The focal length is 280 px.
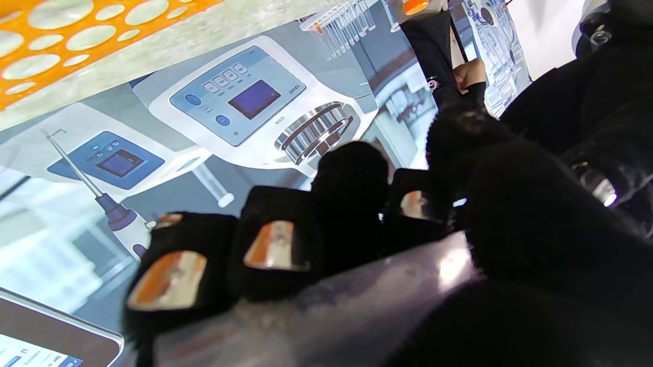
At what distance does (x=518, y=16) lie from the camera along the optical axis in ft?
8.708

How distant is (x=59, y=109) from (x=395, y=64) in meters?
1.103

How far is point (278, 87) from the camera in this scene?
74.1 cm

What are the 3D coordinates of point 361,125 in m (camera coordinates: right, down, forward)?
(0.128, -0.204, 0.961)

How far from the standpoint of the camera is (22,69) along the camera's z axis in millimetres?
158

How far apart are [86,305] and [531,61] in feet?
12.197

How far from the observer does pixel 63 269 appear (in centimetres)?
41.4

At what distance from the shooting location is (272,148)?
0.699 m

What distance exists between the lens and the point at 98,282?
1.438 feet

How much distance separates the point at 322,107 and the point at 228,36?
395 mm

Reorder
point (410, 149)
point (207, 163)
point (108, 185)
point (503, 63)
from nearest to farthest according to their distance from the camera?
point (108, 185), point (207, 163), point (410, 149), point (503, 63)

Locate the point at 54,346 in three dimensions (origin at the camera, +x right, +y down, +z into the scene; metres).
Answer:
(-0.392, 0.235, 0.395)

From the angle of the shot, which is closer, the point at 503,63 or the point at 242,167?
the point at 242,167

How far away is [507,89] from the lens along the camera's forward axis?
181.5 centimetres

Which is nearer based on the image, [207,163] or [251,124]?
[207,163]

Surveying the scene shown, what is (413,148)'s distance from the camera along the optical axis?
119.3 cm

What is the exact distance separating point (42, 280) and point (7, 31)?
432 mm

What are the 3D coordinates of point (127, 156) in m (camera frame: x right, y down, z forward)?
(-0.348, -0.050, 0.489)

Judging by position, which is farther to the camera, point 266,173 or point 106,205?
point 266,173

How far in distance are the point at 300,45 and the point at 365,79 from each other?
29.8 centimetres

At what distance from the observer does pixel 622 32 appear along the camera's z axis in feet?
0.490

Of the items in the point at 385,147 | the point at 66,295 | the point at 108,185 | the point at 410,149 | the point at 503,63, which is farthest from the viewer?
the point at 503,63

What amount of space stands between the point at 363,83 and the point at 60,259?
3.066 ft
